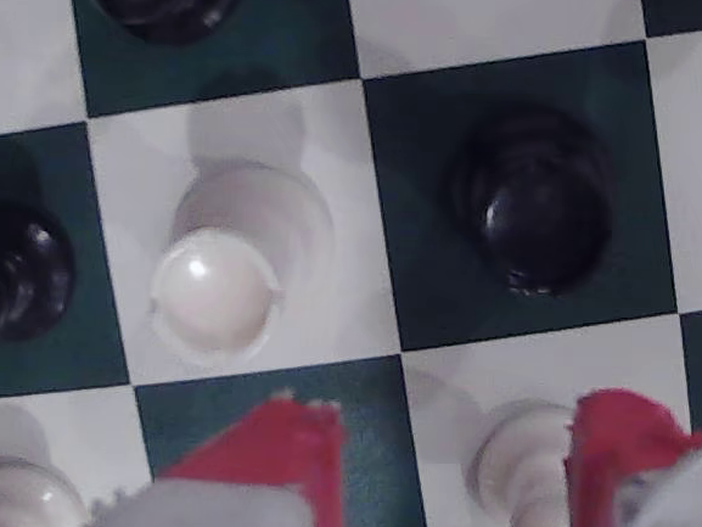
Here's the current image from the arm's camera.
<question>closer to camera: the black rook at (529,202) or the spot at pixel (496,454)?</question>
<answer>the black rook at (529,202)</answer>
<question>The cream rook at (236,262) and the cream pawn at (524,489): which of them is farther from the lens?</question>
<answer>the cream pawn</answer>
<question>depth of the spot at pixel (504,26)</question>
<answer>19.3 cm</answer>
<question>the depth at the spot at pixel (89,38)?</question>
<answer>19.7 cm</answer>
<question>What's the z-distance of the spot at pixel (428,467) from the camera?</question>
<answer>20.4 cm</answer>
